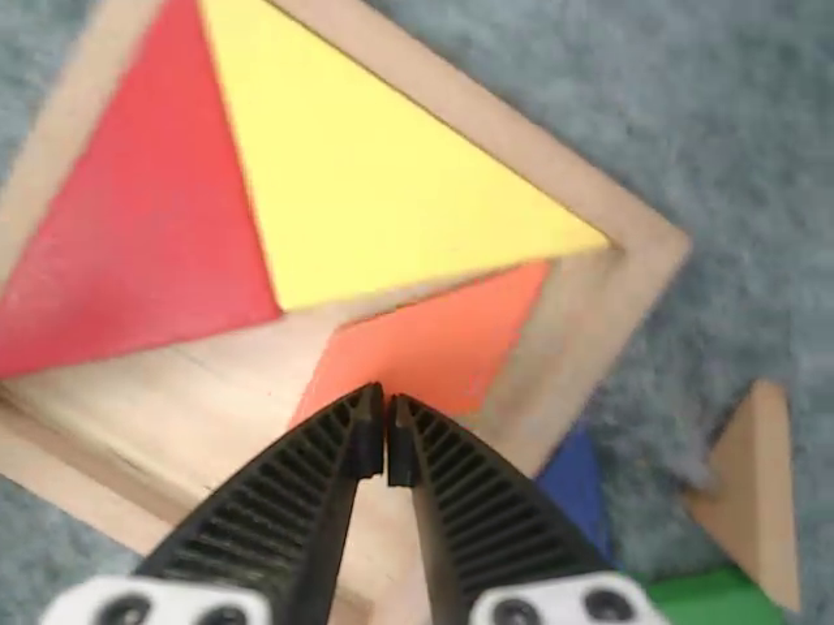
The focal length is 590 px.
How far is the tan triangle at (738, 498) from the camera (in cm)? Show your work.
Physical size ≈ 2.2 cm
Edge pixels: (685, 502), (792, 495)
Size in the image = √((792 - 685)² + (502 - 495)²) = 107 px
Distance = focal length × physical size / size in the image = 590 × 2.2 / 107 = 12.1 cm
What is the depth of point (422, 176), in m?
0.121
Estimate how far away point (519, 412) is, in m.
0.130
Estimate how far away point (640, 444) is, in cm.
13.2
